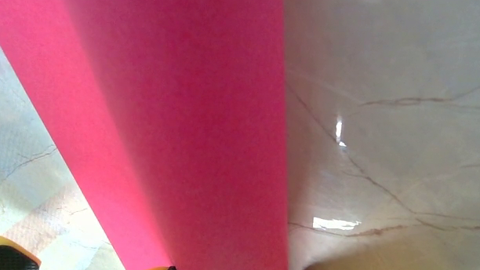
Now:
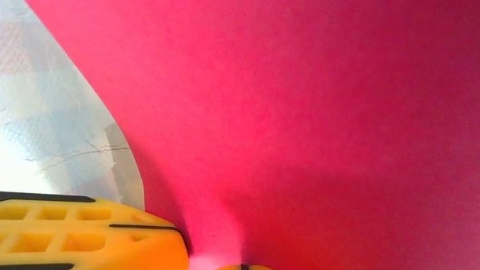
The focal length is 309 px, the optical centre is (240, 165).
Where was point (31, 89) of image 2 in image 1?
out of view
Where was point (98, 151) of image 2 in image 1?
[25, 160]
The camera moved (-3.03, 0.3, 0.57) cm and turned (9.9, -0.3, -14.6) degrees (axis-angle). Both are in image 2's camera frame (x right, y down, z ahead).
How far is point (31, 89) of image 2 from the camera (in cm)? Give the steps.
Match in image 1: out of view, so can't triangulate
Estimated depth ≈ 12.6 cm
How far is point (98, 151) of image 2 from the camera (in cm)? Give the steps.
Match in image 1: (25, 160)
Lens distortion: small
With the camera's turn undone = (25, 160) rotated by (-9.9, 0.3, 14.6) degrees = (29, 159)
Parallax in x = 29 − 98 = -69 px
Pixels from centre = 29 − 240 = -211 px
Depth = (focal length × move right − pixels from centre × move ahead) ÷ parallax = (309 × (-3.03) − (-211) × 0.57) ÷ (-69) = (-936.27 − (-120.27)) ÷ (-69) = -816 ÷ (-69) = 11.8 cm
